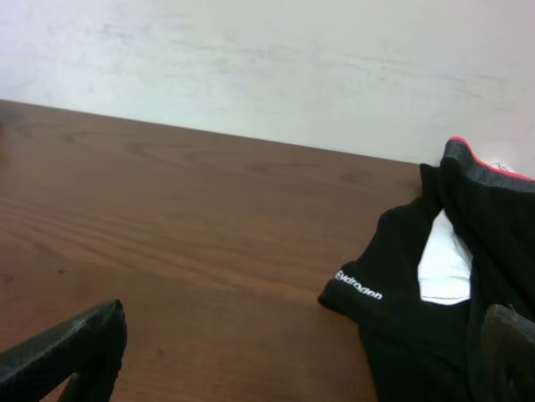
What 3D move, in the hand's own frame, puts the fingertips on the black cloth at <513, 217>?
Right by 9.1 inches, down by 4.4 inches, forward by 11.3 inches
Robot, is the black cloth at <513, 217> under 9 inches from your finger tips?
Nope
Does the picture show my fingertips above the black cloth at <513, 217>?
Nope
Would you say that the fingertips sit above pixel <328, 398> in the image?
Yep
